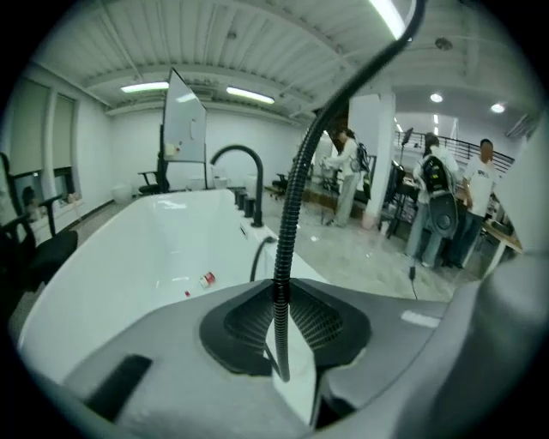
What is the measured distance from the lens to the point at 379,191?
1.98m

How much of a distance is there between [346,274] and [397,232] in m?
1.85

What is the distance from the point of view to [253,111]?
10.902 ft

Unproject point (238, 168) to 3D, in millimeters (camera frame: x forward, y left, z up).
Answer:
(4027, 1359, 1627)

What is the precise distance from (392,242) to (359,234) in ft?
1.83

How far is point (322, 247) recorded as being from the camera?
1.43m

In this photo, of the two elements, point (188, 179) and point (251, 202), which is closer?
point (251, 202)

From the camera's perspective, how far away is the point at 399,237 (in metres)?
1.82

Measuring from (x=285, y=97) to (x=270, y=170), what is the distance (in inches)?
96.70

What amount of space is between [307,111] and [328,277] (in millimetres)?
4447

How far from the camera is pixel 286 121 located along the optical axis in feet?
12.96

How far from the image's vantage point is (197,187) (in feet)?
10.25

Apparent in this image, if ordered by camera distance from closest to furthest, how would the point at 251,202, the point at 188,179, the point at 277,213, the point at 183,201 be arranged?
the point at 251,202 → the point at 183,201 → the point at 277,213 → the point at 188,179

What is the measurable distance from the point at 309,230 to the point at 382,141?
2073mm

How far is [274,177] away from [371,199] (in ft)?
11.56

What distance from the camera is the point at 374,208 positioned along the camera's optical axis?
2.10m

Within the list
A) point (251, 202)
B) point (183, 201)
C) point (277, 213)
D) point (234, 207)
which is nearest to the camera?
point (251, 202)

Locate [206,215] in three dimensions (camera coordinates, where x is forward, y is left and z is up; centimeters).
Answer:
(97.4, 59.3, 1.5)

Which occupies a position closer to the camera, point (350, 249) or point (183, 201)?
point (183, 201)

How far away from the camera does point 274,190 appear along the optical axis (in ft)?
13.88

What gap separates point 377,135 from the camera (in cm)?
206.7

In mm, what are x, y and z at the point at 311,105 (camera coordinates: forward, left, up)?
(2862, -904, 3123)

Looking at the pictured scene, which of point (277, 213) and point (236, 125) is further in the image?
point (236, 125)
